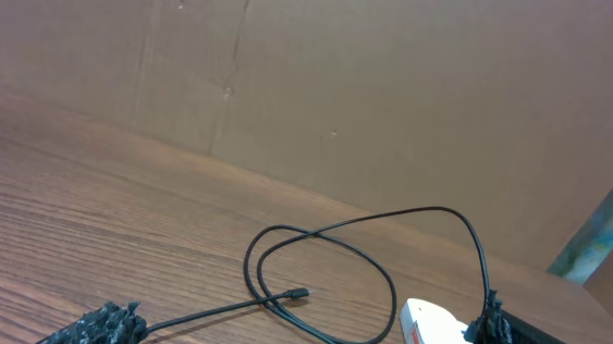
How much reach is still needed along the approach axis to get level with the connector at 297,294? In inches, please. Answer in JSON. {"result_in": 8.8}
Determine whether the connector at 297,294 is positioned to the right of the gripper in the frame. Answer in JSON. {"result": false}
